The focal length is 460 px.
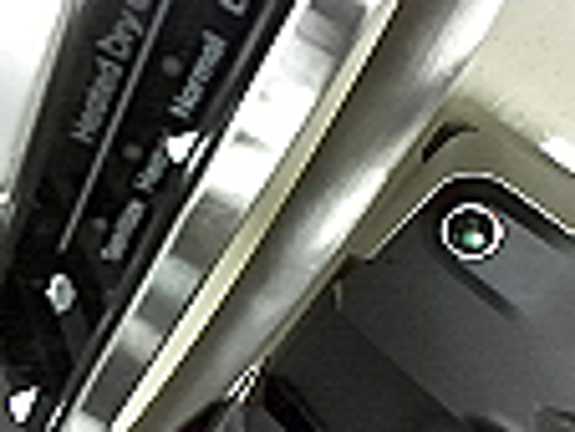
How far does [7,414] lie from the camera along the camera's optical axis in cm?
18.3

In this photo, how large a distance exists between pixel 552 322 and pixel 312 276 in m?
0.344

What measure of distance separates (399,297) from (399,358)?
0.238 feet

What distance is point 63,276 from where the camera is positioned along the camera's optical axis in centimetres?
16.3

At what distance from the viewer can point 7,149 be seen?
0.497 feet

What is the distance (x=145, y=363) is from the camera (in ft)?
0.465

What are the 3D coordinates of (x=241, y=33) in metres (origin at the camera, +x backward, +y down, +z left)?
(-0.138, -0.054, 0.013)

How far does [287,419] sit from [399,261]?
29.0 cm

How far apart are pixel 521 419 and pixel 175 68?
48.0 cm

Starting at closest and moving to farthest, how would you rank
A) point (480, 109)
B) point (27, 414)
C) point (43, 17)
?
point (43, 17) < point (27, 414) < point (480, 109)

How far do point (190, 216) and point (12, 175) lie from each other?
66 millimetres

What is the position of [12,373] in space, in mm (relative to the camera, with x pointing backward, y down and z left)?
(-177, 59, 102)

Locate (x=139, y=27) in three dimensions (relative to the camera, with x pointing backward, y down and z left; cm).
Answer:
(-13.8, -5.5, 4.3)

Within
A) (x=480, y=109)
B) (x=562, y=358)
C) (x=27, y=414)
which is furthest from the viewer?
(x=480, y=109)

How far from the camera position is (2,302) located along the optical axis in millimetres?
169

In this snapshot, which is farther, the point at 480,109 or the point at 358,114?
the point at 480,109

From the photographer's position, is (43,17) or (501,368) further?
(501,368)

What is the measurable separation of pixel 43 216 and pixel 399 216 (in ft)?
1.216

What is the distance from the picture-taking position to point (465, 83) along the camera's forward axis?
2.126ft

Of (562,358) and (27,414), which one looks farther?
(562,358)

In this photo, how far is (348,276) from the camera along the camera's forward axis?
1.687 feet

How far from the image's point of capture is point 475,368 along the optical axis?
46.2 cm

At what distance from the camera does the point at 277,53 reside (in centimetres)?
13.5
